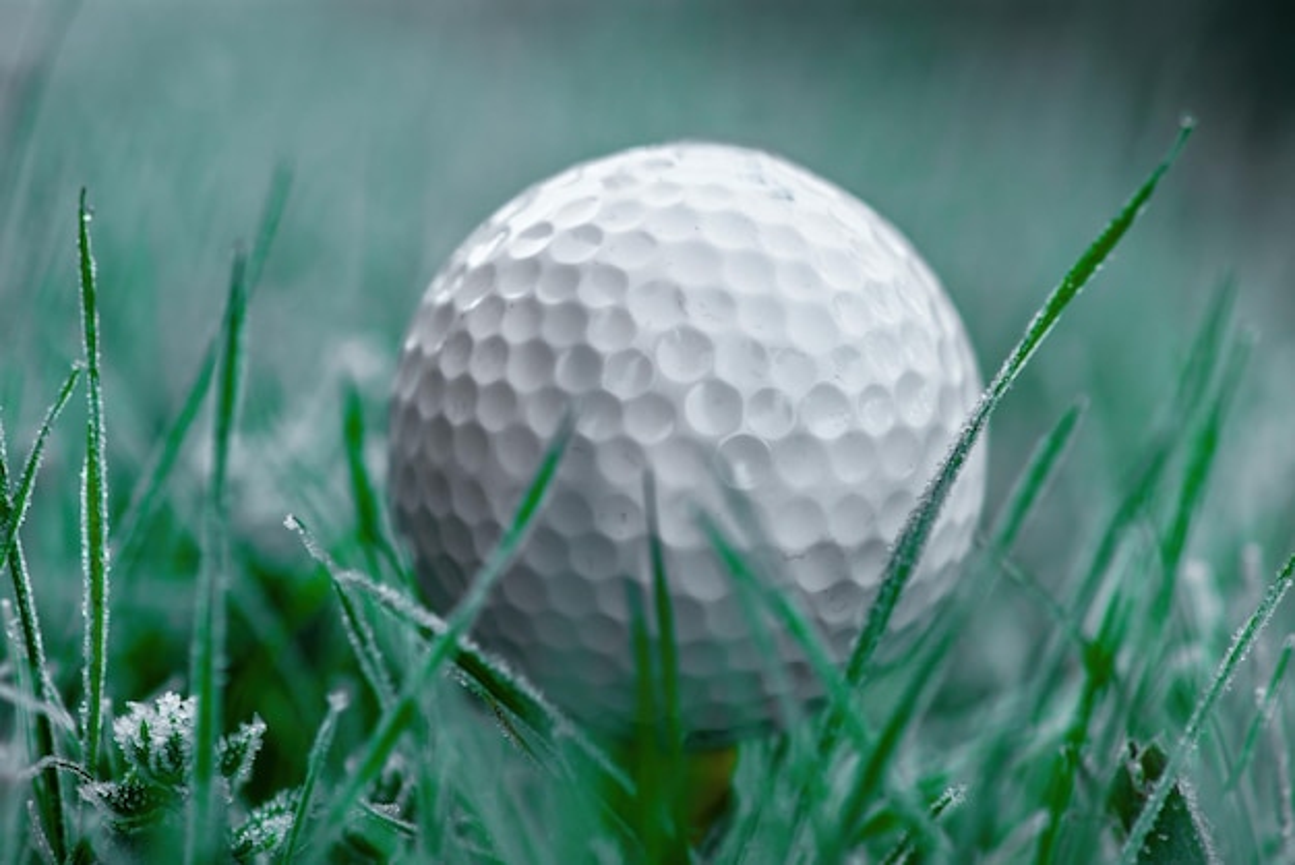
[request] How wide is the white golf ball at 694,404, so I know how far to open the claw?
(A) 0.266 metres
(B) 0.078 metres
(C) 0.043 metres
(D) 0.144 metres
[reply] (C)
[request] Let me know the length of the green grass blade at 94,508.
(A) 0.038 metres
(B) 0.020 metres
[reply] (A)
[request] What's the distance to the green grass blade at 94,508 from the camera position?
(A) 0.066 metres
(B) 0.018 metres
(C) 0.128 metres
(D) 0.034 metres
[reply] (C)
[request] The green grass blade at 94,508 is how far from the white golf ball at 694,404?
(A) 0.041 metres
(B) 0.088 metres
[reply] (A)
